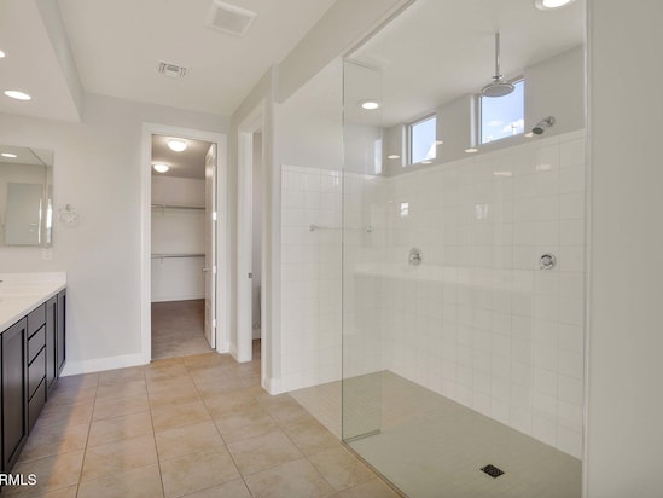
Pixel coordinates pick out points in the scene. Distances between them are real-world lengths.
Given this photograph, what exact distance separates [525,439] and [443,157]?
192 centimetres

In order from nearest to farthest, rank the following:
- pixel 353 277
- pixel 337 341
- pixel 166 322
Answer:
pixel 353 277 < pixel 337 341 < pixel 166 322

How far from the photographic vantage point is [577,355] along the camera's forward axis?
205 centimetres

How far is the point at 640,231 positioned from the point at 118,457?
2595mm

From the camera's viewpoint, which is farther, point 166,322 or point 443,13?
point 166,322

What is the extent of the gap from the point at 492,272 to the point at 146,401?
8.84 ft

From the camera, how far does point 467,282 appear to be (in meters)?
2.65

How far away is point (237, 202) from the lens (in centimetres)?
379

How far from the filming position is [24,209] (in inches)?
131

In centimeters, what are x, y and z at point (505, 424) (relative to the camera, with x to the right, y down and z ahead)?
(112, 113, 239)

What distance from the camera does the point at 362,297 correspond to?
2813mm

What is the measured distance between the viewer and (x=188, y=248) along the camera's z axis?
7632mm

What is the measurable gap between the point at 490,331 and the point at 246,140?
282 centimetres

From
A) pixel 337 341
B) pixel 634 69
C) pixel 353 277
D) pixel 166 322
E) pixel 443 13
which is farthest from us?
pixel 166 322

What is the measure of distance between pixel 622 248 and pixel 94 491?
239 cm

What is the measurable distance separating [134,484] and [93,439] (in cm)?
64

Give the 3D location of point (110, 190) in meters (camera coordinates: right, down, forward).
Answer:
(-2.09, -0.55, 3.57)

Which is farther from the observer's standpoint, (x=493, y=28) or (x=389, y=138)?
(x=389, y=138)

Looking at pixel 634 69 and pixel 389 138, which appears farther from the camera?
pixel 389 138

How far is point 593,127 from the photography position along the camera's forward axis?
3.33ft

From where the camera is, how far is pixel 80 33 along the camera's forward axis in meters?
2.50

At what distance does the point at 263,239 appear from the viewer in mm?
3190

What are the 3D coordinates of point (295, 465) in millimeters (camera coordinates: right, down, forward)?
(-194, 1168, 2027)
